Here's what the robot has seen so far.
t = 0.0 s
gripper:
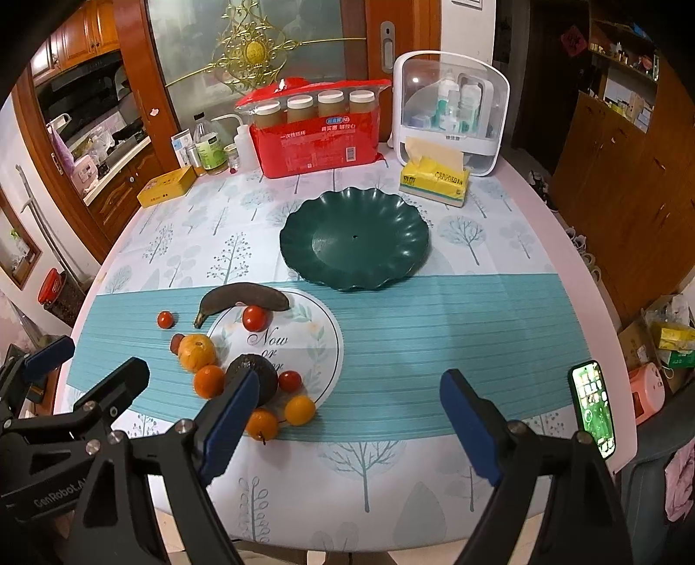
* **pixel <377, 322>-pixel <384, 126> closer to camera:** pixel <377, 322>
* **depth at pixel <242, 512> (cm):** 21
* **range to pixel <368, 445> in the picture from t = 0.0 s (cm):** 26
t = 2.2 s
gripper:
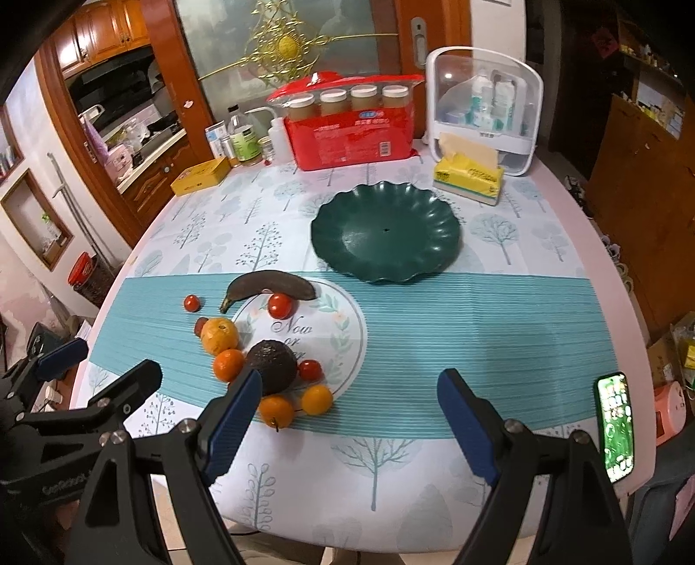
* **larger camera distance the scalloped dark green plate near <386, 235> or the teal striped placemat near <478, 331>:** scalloped dark green plate
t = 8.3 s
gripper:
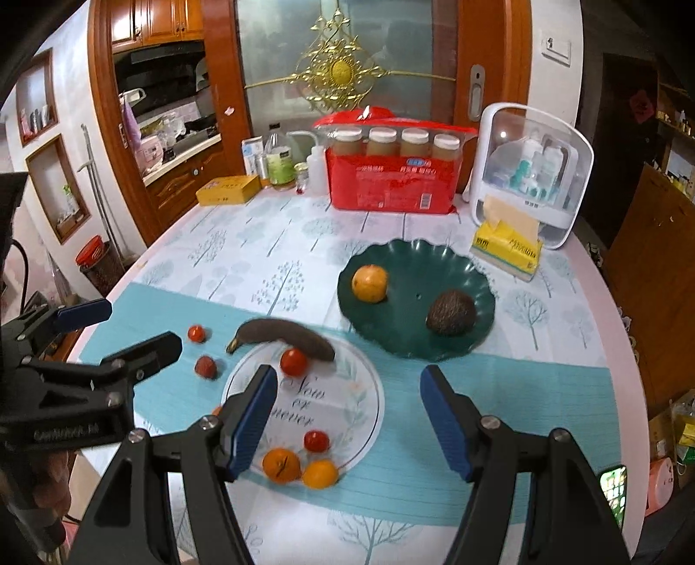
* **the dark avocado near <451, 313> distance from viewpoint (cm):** 32
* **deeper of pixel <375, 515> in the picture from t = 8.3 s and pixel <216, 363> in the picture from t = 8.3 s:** pixel <216, 363> in the picture from t = 8.3 s
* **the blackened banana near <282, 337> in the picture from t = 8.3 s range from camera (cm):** 34
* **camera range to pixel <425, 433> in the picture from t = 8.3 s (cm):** 27
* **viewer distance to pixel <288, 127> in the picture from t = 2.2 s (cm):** 48
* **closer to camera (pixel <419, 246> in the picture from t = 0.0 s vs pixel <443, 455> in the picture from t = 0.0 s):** pixel <443, 455> in the picture from t = 0.0 s
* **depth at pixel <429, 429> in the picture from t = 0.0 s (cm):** 27
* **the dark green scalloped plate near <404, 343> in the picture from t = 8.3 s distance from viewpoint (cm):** 34
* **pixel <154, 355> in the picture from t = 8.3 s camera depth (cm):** 11
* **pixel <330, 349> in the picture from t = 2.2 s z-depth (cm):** 33
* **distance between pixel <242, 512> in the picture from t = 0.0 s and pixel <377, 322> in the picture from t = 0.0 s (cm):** 30
